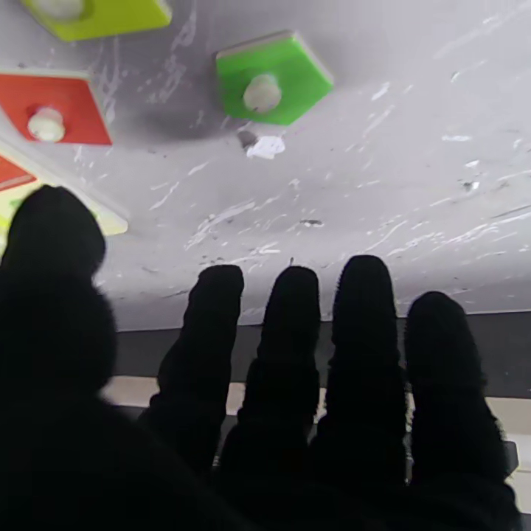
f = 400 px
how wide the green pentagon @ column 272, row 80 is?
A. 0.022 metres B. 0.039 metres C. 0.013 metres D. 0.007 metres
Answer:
B.
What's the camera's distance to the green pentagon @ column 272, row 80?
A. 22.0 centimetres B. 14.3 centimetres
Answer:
B.
